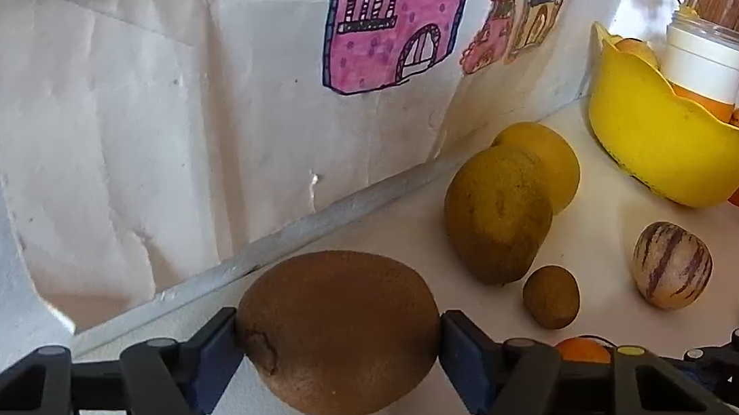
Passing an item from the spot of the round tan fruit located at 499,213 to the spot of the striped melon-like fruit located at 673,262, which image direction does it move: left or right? Right
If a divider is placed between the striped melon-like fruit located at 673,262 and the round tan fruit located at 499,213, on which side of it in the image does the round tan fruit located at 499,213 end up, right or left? Left
